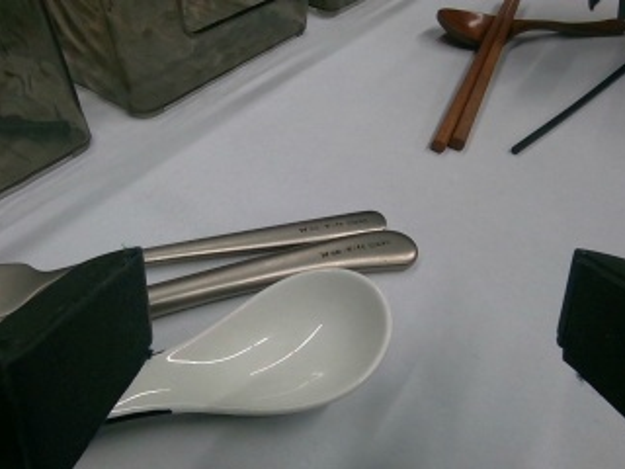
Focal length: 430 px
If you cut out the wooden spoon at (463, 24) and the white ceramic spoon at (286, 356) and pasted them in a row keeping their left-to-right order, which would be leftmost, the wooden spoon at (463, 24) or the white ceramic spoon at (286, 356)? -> The white ceramic spoon
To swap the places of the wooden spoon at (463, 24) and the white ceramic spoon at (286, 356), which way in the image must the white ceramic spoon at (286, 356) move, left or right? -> Right
